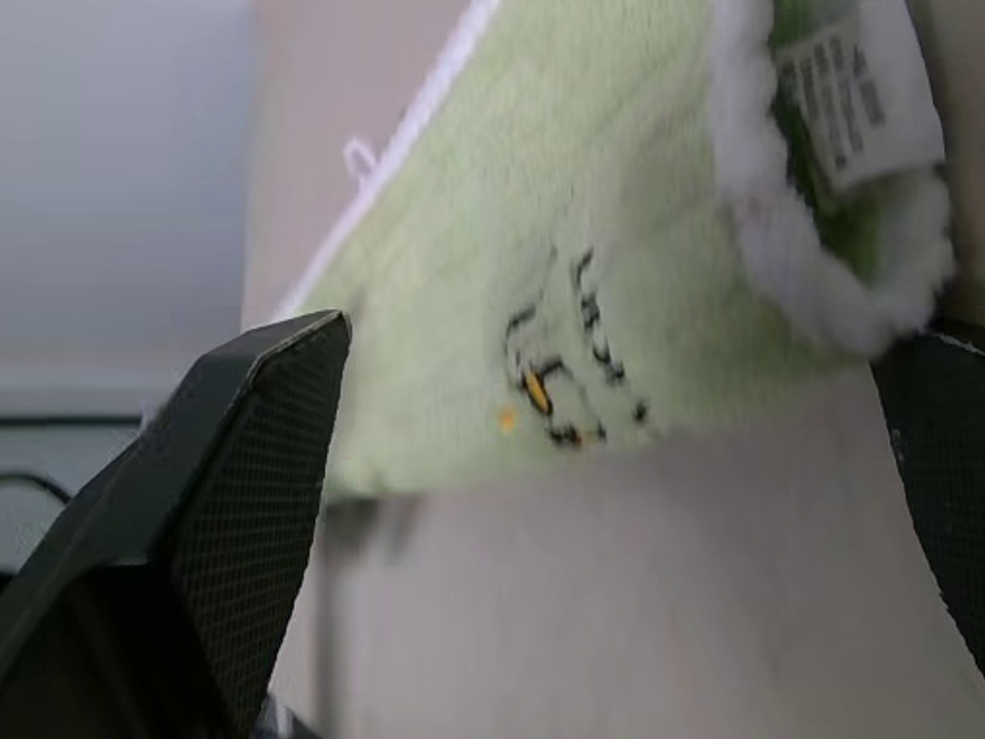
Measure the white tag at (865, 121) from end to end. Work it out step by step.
True span ≈ 1.8 cm
Opposite edges: (836, 22), (882, 176)
Span in pixels = √((882 - 836)² + (176 - 22)²) = 161 px
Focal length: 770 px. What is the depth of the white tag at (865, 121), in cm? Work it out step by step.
Depth = focal length · true span / span in pixels = 770 · 1.8 / 161 = 8.6 cm
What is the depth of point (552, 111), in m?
0.131
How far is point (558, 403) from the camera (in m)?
0.125
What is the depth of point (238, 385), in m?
0.071
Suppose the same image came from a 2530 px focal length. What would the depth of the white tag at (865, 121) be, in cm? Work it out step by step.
Depth = focal length · true span / span in pixels = 2530 · 1.8 / 161 = 28.3 cm
